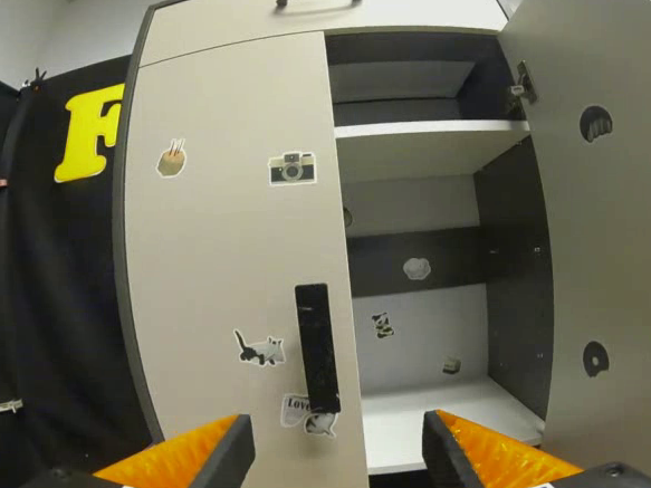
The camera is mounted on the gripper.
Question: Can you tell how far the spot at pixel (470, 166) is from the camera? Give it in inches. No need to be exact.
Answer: 23 inches

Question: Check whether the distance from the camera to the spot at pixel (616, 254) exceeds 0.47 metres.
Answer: No

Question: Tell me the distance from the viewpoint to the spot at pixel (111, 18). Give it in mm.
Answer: 836 millimetres

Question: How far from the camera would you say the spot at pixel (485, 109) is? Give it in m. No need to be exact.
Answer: 0.50 metres

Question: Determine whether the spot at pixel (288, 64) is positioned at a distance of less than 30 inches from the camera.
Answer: Yes

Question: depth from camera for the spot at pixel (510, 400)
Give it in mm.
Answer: 495 millimetres

